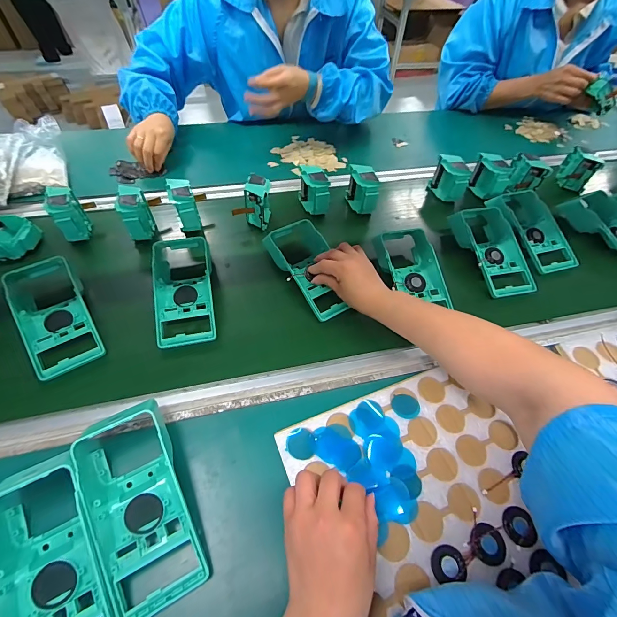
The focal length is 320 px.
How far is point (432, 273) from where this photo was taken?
54.2 centimetres

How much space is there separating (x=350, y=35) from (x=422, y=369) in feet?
2.579

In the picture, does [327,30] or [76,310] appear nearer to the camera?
[76,310]

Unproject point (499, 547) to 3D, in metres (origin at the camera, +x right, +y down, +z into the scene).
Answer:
(0.193, 0.241, 0.328)

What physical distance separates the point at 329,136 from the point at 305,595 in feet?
3.278

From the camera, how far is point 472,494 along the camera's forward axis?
1.176ft

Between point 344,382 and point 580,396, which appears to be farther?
point 344,382

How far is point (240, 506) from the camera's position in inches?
13.78

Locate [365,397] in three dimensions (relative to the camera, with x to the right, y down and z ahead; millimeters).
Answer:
(73, 114, 414)

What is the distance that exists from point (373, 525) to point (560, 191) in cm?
89.0

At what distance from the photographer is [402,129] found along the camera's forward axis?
1.064 metres

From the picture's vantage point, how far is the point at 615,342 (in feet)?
1.591

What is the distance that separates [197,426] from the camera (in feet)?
1.290

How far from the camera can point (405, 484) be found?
0.354 metres

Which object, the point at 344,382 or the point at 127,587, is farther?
the point at 344,382

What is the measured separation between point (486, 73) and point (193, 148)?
2.834 ft

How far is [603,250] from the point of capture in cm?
64.4

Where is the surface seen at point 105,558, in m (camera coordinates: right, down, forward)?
(-0.186, 0.229, 0.298)

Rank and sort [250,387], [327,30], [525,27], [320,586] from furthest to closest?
1. [525,27]
2. [327,30]
3. [250,387]
4. [320,586]

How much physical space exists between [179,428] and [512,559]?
38.1 centimetres

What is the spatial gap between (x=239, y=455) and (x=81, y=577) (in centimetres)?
16.8

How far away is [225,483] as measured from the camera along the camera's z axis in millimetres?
358

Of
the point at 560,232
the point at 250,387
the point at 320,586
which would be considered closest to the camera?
the point at 320,586
